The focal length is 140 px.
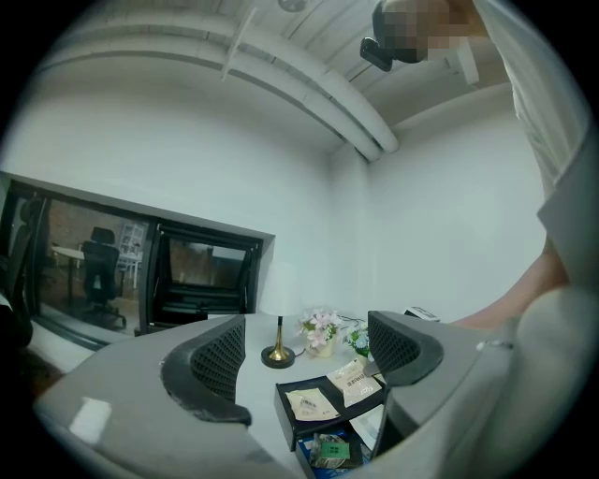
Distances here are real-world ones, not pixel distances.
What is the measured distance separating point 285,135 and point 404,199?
1325 millimetres

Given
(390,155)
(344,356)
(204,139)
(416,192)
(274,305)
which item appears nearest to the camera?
(274,305)

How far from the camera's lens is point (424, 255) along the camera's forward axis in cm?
88.0

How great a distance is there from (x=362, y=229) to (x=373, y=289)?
555mm

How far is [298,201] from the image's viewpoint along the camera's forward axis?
1.273m

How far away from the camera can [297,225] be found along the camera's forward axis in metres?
1.234

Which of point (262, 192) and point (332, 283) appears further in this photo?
point (332, 283)

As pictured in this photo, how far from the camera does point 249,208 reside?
1.012 meters

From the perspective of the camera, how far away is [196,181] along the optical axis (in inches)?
31.54

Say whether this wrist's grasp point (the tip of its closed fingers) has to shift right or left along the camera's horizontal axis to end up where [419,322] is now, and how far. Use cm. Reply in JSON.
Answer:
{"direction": "right", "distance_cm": 5.6}

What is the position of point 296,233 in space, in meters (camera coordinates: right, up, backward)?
(-0.040, 0.059, -1.222)

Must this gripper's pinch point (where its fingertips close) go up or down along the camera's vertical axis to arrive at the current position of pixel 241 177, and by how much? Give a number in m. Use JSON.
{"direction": "up", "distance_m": 0.540}

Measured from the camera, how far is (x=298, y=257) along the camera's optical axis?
1204 mm

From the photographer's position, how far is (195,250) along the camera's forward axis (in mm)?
1117

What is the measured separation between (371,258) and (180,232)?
1.625 metres

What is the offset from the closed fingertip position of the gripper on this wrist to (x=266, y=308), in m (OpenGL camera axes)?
(-0.121, -0.170, -0.319)

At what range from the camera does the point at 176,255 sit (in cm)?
104.0

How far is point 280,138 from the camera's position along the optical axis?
48.57 inches

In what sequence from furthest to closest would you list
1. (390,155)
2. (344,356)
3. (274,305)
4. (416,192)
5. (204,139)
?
(390,155) > (416,192) > (204,139) > (344,356) > (274,305)

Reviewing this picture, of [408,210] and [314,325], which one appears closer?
[314,325]

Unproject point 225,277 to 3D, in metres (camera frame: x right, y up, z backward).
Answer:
(-0.765, -0.377, -1.306)

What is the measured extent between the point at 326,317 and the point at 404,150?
1.594m

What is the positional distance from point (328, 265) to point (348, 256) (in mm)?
253

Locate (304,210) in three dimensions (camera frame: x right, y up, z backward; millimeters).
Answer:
(36, 274, -1302)

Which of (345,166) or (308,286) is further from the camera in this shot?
(345,166)

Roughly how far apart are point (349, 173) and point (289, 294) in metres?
1.366

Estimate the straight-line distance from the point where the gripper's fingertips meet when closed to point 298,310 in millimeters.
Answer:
390
